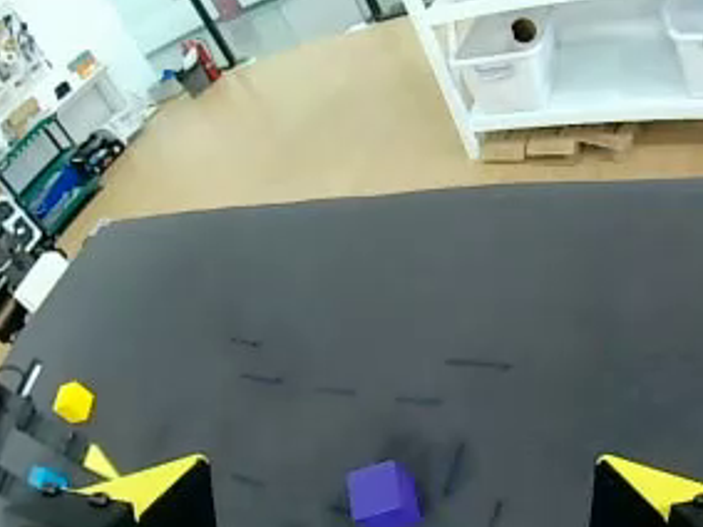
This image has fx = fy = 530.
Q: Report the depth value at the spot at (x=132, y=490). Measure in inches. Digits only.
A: 3.5
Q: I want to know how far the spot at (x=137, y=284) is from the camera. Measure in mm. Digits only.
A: 640
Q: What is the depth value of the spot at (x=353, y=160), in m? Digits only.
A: 2.223
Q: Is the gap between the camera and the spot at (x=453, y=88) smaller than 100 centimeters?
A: nope
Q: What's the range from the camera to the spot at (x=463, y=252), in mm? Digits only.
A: 408
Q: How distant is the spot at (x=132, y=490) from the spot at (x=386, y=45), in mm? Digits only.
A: 3345
